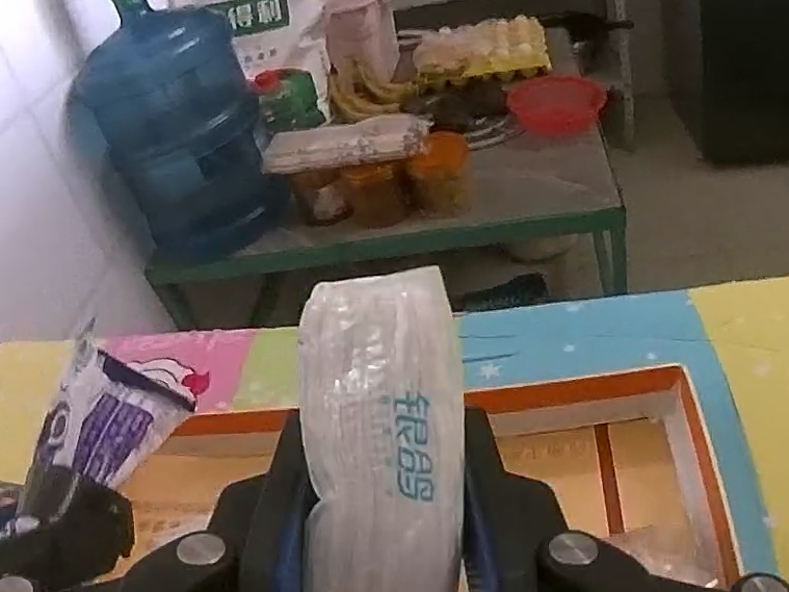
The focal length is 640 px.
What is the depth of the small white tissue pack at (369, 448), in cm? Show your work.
True span ≈ 2.5 cm
Edges: (304, 451), (464, 444)
Apparent span = √((464 - 304)² + (451 - 444)²) = 160 px
Depth = focal length × true span / apparent span = 640 × 2.5 / 160 = 10.0 cm
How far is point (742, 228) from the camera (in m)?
1.519
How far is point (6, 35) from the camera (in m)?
0.782
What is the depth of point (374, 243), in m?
0.975
